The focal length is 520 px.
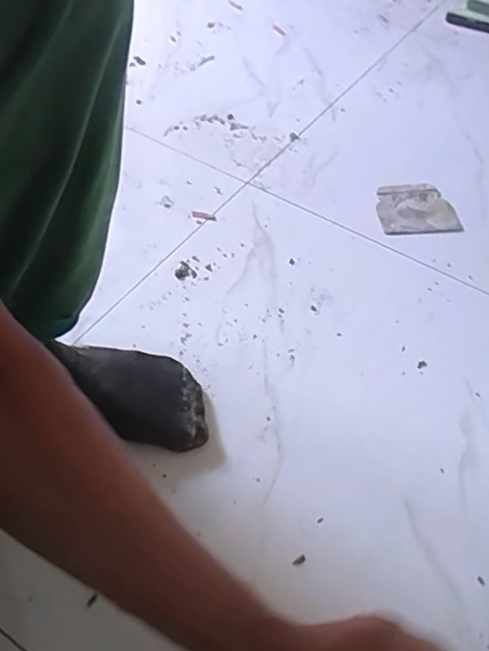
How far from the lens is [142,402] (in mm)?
537

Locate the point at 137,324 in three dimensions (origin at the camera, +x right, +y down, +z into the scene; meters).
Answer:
(-0.124, 0.000, 0.631)

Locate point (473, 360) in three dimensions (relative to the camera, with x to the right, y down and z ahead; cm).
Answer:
(27.0, 4.2, 59.6)

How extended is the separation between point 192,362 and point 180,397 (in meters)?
0.062

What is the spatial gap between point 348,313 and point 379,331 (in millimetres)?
46

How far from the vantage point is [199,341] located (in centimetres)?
61.5

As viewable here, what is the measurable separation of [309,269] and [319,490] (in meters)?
0.303

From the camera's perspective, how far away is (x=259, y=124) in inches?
34.88

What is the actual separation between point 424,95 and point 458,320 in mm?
515

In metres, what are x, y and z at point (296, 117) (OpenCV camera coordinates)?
(0.090, -0.346, 0.899)

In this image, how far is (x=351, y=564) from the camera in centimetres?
46.1

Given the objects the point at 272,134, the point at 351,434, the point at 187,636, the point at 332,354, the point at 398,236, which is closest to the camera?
the point at 187,636

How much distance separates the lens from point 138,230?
736 mm

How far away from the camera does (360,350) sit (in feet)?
2.014

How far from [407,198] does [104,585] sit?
2.170 feet

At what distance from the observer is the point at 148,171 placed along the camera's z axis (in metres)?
0.802

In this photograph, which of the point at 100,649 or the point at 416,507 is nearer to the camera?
the point at 100,649

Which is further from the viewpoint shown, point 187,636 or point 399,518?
point 399,518

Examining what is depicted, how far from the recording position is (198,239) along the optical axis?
717mm

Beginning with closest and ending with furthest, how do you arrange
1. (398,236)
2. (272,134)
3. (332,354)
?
(332,354) → (398,236) → (272,134)

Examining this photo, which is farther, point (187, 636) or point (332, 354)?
point (332, 354)

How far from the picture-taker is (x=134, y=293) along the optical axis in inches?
26.00

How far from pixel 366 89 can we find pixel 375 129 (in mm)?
76
